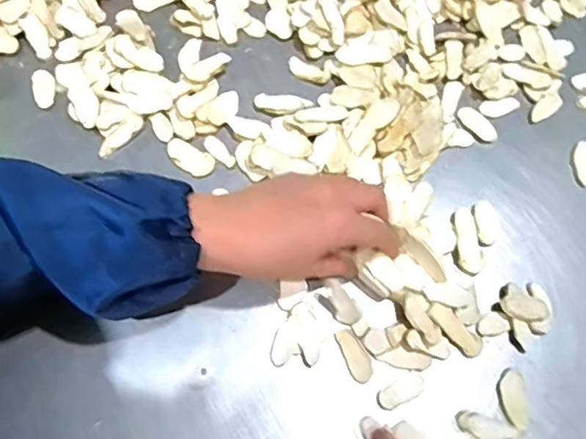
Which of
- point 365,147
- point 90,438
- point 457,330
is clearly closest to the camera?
point 90,438

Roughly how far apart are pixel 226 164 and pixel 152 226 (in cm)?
14.6

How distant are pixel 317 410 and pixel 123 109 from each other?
0.282m

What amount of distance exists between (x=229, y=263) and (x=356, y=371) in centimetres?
12.9

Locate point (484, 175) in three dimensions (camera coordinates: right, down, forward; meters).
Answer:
(0.159, -0.036, 0.476)

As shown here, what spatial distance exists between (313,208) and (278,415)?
5.87 inches

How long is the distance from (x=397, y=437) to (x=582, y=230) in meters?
0.228

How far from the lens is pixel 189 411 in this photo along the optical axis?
0.393 meters

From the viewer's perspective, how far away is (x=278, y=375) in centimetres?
40.5

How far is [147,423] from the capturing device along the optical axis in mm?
387

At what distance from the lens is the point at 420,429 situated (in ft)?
1.307

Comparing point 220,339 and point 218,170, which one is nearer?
point 220,339

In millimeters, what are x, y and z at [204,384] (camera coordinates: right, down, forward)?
(-63, 117, 401)

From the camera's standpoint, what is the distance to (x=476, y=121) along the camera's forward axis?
49.0 centimetres

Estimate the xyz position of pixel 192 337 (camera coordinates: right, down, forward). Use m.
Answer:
(-0.074, 0.086, 0.412)

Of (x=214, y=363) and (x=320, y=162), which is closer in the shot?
(x=214, y=363)

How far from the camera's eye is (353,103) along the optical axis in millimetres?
473

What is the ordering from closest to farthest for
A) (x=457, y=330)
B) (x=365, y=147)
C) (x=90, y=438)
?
(x=90, y=438) < (x=457, y=330) < (x=365, y=147)

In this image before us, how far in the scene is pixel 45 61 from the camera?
48.6 cm

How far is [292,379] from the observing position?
1.328ft

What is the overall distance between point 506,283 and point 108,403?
12.08 inches

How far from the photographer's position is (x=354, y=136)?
463 mm
